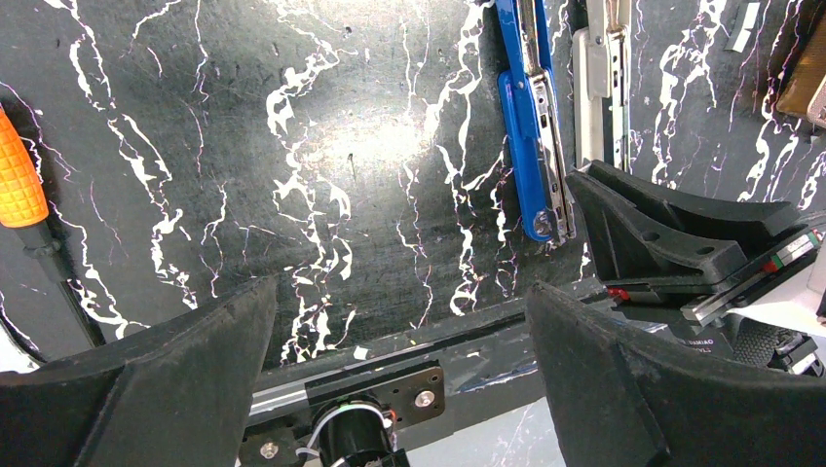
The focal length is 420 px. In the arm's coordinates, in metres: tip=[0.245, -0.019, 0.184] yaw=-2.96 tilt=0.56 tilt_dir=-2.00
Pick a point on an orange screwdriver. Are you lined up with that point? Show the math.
Orange screwdriver: at (24, 209)
Where the gripper would land: (319, 168)
Error right in the image ≈ -0.164 m
Error up in the image ≈ -0.003 m
Image right, in the arm's axes = (cos(yaw), sin(yaw)) = (cos(-2.96), sin(-2.96)) = (-0.984, -0.181)
Image up, in the arm's axes = (-sin(yaw), cos(yaw)) = (0.181, -0.984)
Move = error right × image right + error up × image up = -0.164 × (-0.984, -0.181) + (-0.003) × (0.181, -0.984) = (0.161, 0.033) m
Target = tip + move = (0.245, -0.019) + (0.161, 0.033) = (0.406, 0.014) m
Length of the move = √(0.161² + 0.033²) = 0.164 m
Lined up (within 0.02 m)? 0.164 ≥ 0.02, so no
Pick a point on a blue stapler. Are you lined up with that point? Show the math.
Blue stapler: at (526, 82)
Where the gripper would land: (319, 168)
Error right in the image ≈ 0.142 m
Error up in the image ≈ 0.056 m
Image right, in the arm's axes = (cos(yaw), sin(yaw)) = (cos(-2.96), sin(-2.96)) = (-0.984, -0.181)
Image up, in the arm's axes = (-sin(yaw), cos(yaw)) = (0.181, -0.984)
Move = error right × image right + error up × image up = 0.142 × (-0.984, -0.181) + 0.056 × (0.181, -0.984) = (-0.130, -0.081) m
Target = tip + move = (0.245, -0.019) + (-0.130, -0.081) = (0.115, -0.100) m
Length of the move = √((-0.130)² + (-0.081)²) = 0.153 m
Lined up (within 0.02 m)? 0.153 ≥ 0.02, so no
